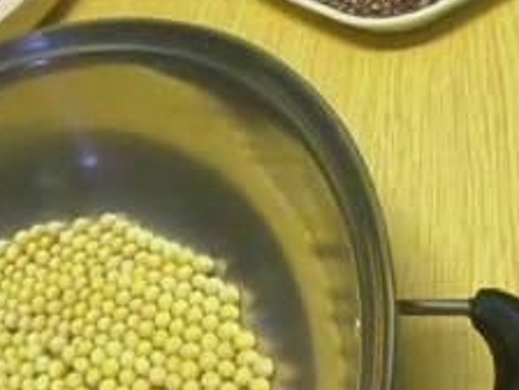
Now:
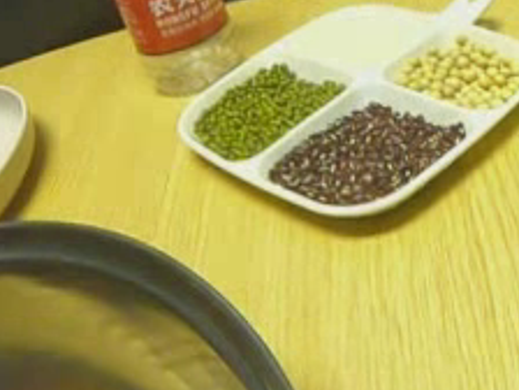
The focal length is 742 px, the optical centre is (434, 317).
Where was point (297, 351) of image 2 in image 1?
hidden
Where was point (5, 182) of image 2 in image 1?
[41, 0]
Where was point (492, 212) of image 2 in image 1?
[514, 38]
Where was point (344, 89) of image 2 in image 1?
out of view
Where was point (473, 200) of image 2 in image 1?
[498, 26]
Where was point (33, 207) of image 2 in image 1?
[67, 26]
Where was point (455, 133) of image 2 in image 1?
out of view
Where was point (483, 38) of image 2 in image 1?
out of view
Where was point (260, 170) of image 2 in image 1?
out of view
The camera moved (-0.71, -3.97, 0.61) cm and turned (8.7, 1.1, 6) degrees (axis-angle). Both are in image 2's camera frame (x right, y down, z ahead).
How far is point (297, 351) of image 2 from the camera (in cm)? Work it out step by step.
Match in image 1: hidden, so can't triangulate
Depth by eye ≈ 27.7 cm
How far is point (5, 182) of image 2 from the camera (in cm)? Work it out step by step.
Match in image 1: (41, 0)
Lens distortion: too large to triangulate
Depth by eye ≈ 35.5 cm
